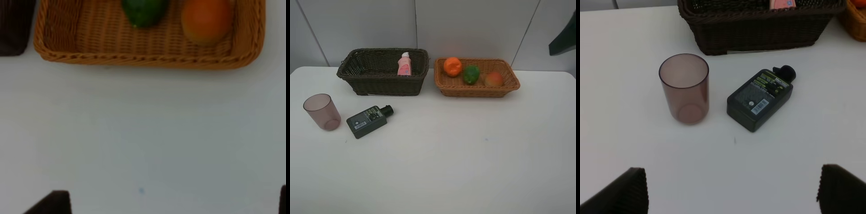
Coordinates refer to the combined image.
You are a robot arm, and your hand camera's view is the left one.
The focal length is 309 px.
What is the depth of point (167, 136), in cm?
42.5
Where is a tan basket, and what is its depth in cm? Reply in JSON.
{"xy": [144, 59], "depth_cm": 38.6}
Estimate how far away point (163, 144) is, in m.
0.423
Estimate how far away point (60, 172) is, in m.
0.432
